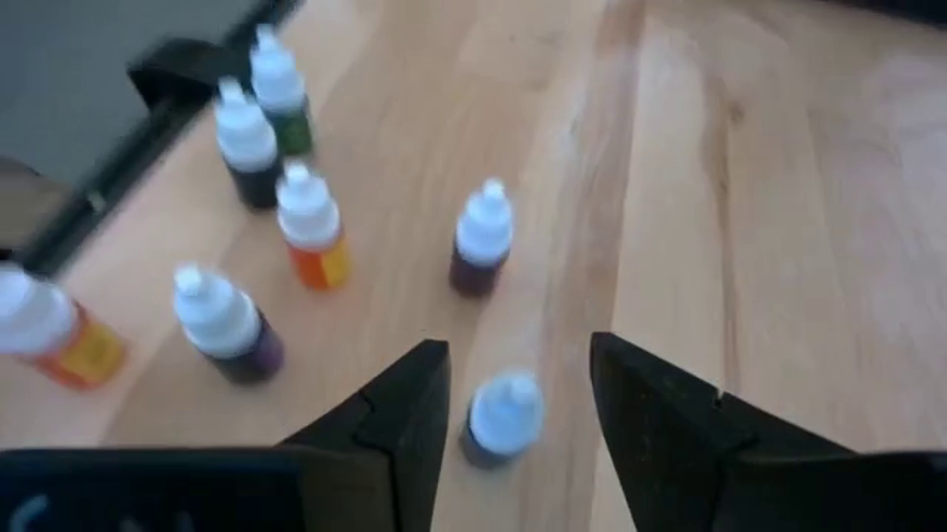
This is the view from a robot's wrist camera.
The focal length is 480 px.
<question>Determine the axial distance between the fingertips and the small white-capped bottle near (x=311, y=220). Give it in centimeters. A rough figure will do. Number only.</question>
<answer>4</answer>
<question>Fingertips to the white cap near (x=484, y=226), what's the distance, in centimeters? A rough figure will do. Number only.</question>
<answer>5</answer>
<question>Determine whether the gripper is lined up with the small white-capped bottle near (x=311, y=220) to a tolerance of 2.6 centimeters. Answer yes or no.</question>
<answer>no</answer>
